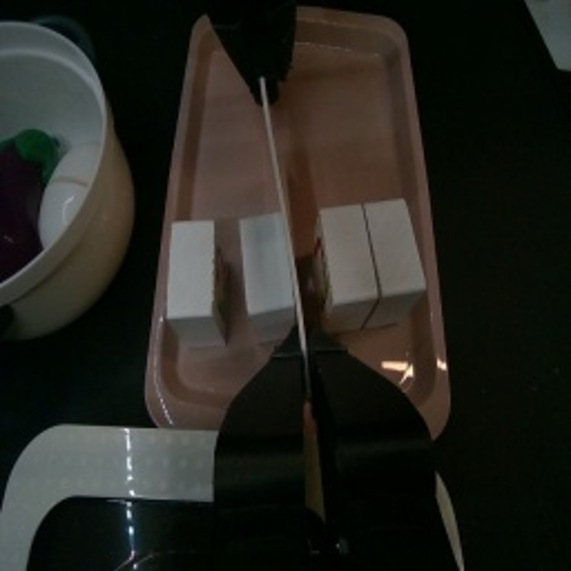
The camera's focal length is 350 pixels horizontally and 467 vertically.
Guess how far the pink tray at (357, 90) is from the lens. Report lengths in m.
0.230
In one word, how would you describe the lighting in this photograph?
Dim
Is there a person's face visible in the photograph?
No, there is not.
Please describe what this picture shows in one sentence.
A black gripper is positioned above a pinkish tray holding several white blocks, with a pale round container holding purple, green and white objects to the left, all on a dark surface.
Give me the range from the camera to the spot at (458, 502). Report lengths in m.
0.165
